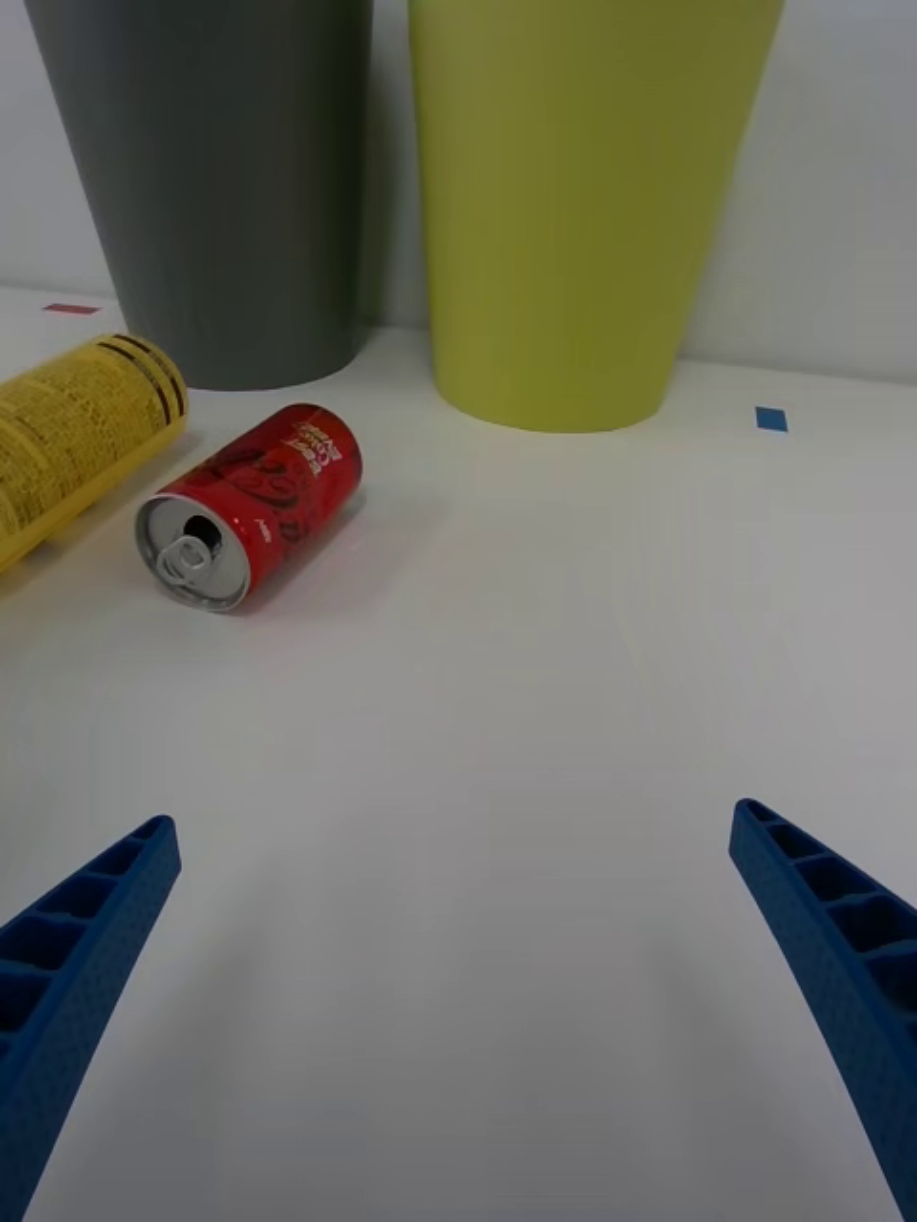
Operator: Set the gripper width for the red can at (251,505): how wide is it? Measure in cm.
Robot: About 5.2 centimeters.
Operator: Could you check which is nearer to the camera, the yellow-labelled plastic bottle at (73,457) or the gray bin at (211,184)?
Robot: That's the yellow-labelled plastic bottle.
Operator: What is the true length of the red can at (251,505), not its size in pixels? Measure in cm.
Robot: I'd say 10.8 centimeters.
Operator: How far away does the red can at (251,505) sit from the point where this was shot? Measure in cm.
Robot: 29.0 centimeters, roughly.
